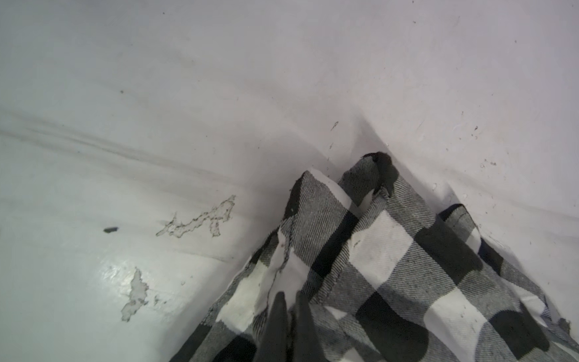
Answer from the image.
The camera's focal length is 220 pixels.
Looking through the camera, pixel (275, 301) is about 0.09 m away.
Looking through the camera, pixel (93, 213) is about 0.12 m away.
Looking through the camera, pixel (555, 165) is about 0.21 m away.
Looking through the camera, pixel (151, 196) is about 0.13 m away.
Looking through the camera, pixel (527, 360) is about 0.17 m away.
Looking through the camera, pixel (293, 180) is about 0.15 m away.
